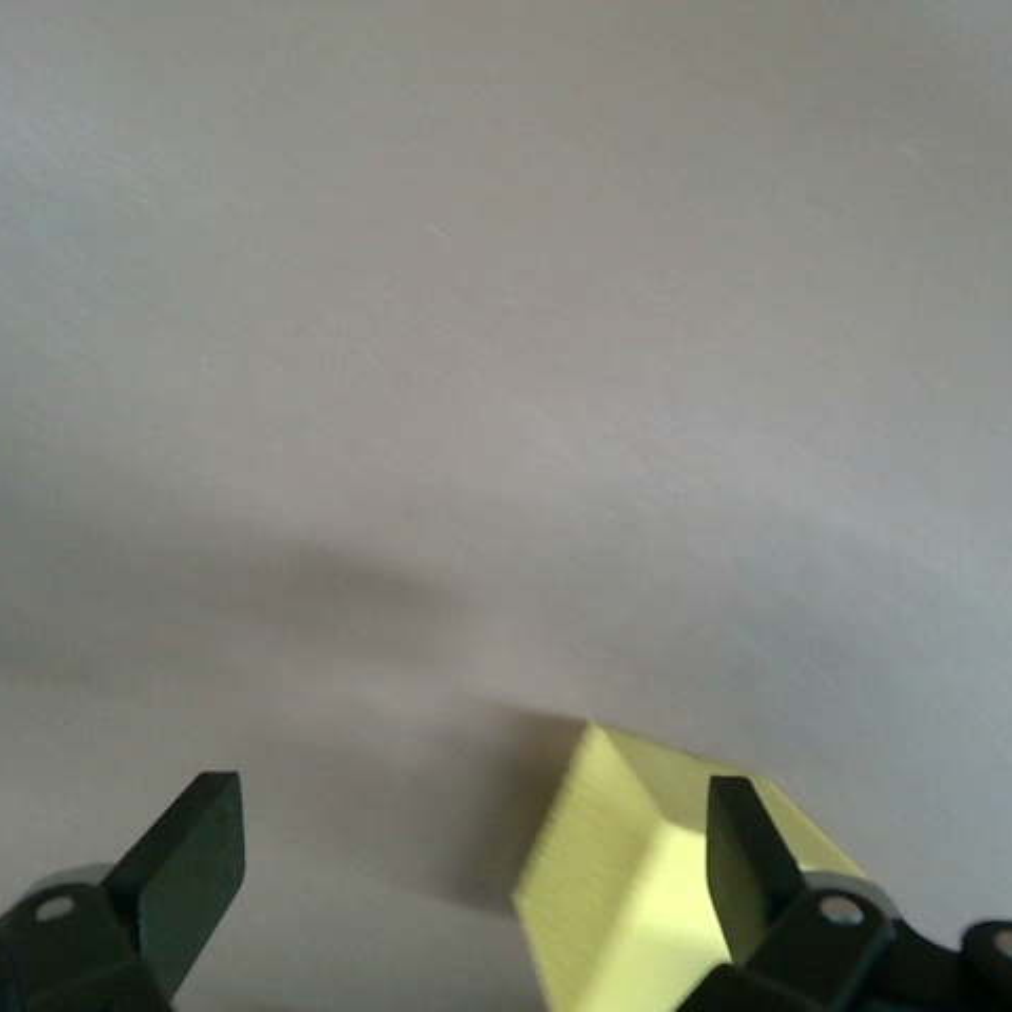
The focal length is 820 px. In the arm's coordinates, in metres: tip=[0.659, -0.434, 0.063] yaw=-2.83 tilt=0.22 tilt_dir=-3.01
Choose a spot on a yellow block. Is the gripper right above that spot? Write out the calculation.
Yellow block: at (635, 888)
Going straight down, the gripper lands at: (436, 707)
Error right in the picture ≈ 0.039 m
Error up in the picture ≈ -0.027 m
Picture right, in the arm's axes = (cos(yaw), sin(yaw)) = (cos(-2.83), sin(-2.83)) = (-0.952, -0.307)
Picture up, in the arm's axes = (-sin(yaw), cos(yaw)) = (0.307, -0.952)
Move = error right * picture right + error up * picture up = 0.039 * (-0.952, -0.307) + (-0.027) * (0.307, -0.952) = (-0.045, 0.014) m
Target = tip + move = (0.659, -0.434) + (-0.045, 0.014) = (0.614, -0.420) m
Length of the move = sqrt((-0.045)^2 + 0.014^2) = 0.047 m
Lined up (within 0.02 m)? 0.047 >= 0.02, so no
